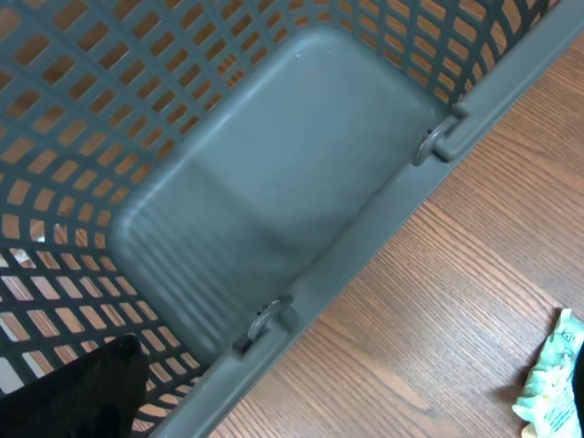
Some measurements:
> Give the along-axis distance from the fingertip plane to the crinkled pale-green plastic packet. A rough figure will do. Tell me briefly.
Something like 7 inches.
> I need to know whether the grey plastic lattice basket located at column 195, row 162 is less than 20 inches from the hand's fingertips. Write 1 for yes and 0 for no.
1
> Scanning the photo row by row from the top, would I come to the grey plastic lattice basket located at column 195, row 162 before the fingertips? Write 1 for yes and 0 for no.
1.
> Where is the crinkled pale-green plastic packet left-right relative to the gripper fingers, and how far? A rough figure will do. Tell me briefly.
Looks like 7 inches to the right.
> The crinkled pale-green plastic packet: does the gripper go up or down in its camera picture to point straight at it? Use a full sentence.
It has to go down to point at the crinkled pale-green plastic packet.
